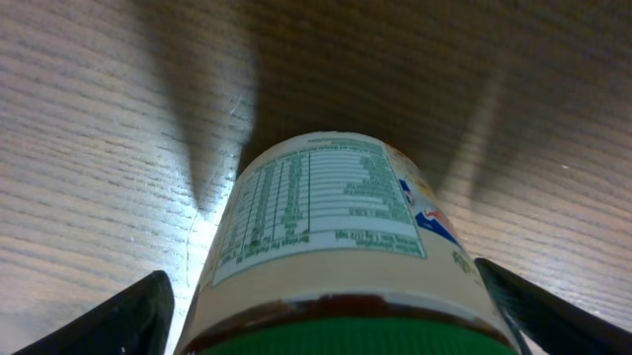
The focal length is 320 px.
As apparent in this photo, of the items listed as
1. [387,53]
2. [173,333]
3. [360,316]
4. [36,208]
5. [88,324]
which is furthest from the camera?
[173,333]

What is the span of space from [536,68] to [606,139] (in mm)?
37

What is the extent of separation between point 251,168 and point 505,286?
0.231 feet

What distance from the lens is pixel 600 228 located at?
0.12 meters

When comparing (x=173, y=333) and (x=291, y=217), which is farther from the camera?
(x=173, y=333)

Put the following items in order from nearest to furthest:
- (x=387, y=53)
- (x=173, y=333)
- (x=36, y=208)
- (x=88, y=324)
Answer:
(x=88, y=324)
(x=387, y=53)
(x=36, y=208)
(x=173, y=333)

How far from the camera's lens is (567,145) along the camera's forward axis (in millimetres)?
100

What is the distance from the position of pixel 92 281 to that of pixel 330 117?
121 mm

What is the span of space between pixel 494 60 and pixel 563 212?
0.07 m

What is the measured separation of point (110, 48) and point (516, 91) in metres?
0.11

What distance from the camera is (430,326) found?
0.144 feet

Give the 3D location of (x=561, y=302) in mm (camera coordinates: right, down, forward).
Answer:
(54, 27, 68)

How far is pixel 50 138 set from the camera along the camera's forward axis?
0.10 meters

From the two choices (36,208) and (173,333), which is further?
(173,333)

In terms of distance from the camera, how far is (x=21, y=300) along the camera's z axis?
0.14m

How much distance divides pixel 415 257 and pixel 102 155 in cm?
9.9

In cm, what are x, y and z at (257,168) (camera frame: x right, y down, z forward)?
(-1.5, -0.2, 8.6)

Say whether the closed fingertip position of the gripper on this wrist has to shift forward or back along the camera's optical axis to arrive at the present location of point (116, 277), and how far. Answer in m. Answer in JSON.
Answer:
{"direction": "forward", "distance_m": 0.036}

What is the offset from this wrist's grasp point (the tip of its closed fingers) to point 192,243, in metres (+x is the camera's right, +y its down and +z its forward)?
(-0.046, -0.009, 0.026)

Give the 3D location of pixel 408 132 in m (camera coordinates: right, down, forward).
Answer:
(0.029, -0.013, 0.098)

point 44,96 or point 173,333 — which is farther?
point 173,333

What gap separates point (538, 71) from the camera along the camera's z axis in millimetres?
89

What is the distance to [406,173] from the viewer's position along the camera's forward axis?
0.259 ft

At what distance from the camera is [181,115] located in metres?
0.10

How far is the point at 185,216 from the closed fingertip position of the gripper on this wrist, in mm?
54

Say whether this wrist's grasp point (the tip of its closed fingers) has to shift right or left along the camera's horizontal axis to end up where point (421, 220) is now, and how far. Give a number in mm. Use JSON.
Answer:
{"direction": "right", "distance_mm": 21}

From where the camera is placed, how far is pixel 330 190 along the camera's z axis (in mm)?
65
